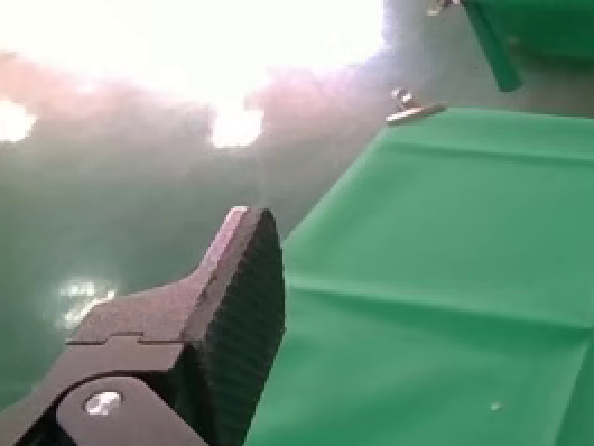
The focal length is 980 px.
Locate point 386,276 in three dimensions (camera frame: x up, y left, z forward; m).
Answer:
(-0.047, -0.081, 0.867)

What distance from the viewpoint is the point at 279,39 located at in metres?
3.005

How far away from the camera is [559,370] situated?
743 millimetres

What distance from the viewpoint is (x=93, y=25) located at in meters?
3.234

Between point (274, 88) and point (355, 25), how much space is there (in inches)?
16.96

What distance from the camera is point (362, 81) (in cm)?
270.6

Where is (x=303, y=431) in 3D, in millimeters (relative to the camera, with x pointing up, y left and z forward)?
(-151, -9, 733)

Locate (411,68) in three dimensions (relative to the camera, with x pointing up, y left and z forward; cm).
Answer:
(43.6, -32.5, 273.7)

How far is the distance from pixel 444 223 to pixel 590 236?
13.8 cm

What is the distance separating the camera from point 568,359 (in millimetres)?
751

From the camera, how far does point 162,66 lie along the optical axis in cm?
293.9

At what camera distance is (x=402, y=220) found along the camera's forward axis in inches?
36.59

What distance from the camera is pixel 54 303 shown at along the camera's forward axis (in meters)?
2.115

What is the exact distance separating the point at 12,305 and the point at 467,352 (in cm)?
151.5

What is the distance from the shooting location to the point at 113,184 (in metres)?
2.444

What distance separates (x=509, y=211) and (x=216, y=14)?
2.409 meters
